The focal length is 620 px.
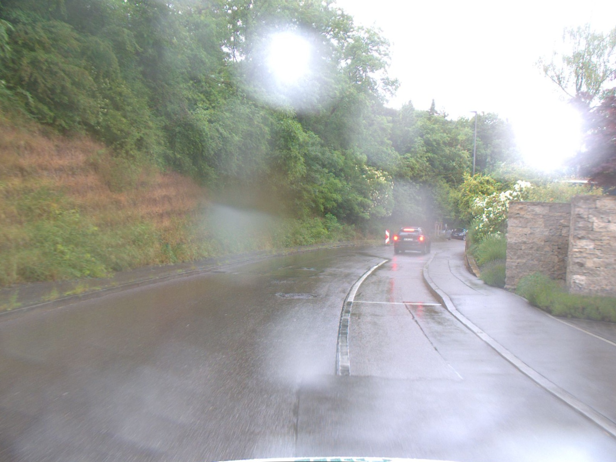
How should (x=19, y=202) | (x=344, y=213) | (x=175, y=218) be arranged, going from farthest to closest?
(x=344, y=213)
(x=175, y=218)
(x=19, y=202)

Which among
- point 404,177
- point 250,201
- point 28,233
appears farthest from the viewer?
point 404,177

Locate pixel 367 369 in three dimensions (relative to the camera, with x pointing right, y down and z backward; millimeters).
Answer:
(655, 1467, -6898)

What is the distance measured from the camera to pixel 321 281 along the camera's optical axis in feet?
57.6

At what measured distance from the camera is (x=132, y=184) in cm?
2055

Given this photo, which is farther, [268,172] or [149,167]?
[268,172]

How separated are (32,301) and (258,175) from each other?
24.4 metres

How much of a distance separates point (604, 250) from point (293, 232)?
27333mm

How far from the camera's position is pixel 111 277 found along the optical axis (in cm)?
1507

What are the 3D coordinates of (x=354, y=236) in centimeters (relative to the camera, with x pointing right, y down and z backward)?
(370, 45, -4955)

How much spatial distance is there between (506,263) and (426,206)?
180ft

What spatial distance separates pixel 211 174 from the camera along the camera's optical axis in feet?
89.5

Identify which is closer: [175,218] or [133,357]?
[133,357]

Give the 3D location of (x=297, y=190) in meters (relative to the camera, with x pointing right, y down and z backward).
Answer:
(-0.74, -2.57, -41.62)

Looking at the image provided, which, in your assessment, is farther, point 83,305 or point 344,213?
point 344,213

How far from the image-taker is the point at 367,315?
1093cm

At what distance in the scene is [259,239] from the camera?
3225 centimetres

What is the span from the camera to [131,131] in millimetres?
20601

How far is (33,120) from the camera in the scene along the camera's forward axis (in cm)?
1631

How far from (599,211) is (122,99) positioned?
50.9ft

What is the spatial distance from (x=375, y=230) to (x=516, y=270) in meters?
40.2

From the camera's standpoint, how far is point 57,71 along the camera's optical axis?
55.0 feet

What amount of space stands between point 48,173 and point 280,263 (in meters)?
19.7
